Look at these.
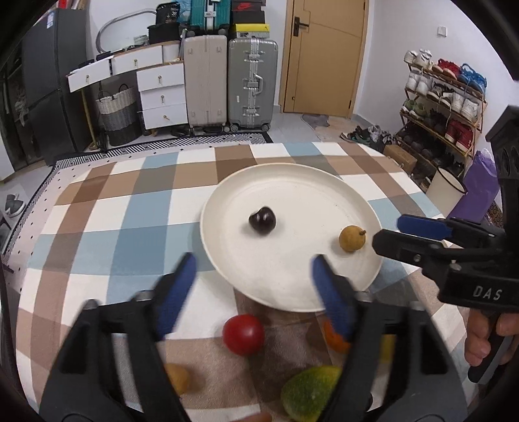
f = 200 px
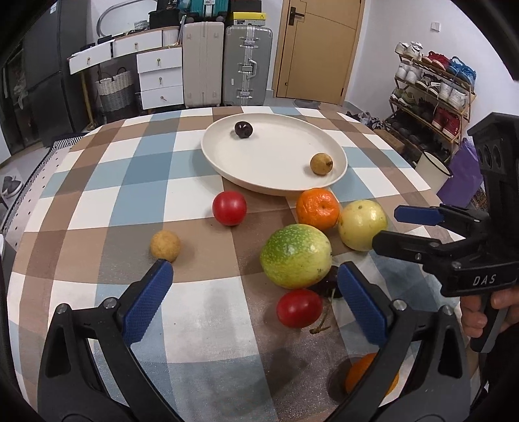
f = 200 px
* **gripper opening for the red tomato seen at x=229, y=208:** 0.030 m
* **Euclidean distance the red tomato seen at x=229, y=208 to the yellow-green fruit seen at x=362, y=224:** 0.114 m
